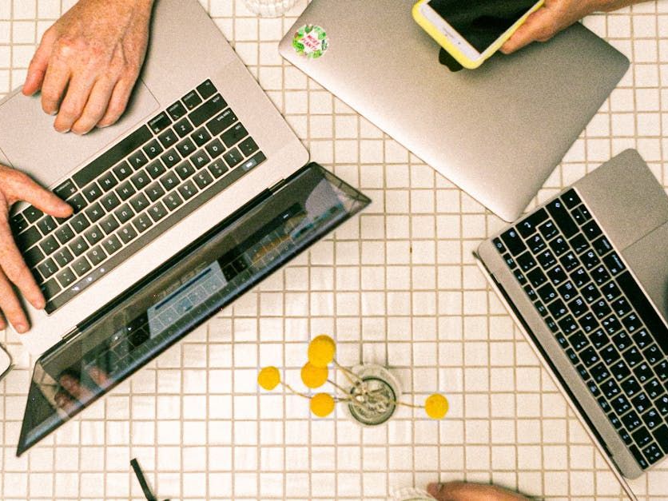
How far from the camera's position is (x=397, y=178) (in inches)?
40.0

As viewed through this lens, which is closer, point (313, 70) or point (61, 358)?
point (61, 358)

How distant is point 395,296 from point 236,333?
26cm

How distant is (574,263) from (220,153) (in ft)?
1.85

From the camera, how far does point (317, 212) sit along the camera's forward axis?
0.85 metres

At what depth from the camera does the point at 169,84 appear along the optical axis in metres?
0.96

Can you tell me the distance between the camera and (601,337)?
966 millimetres

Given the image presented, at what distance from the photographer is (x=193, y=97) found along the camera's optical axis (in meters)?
0.96

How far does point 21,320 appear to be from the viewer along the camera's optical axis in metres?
0.93

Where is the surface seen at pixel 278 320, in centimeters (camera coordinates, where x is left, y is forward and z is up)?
(9, 99, -11)

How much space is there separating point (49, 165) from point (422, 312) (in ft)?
2.05

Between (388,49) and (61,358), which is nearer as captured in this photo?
(61,358)

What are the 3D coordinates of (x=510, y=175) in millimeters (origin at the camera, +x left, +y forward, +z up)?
(-271, 982, 116)

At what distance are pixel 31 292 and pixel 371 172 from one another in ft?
1.81

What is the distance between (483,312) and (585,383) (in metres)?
0.18

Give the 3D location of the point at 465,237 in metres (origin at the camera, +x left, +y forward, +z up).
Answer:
(-0.21, 1.02, 0.02)

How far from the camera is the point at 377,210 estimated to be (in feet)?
3.33

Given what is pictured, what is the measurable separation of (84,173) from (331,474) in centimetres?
60

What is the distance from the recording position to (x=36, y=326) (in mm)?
933

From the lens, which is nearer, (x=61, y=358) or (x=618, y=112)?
(x=61, y=358)

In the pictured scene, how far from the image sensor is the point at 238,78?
3.18 ft
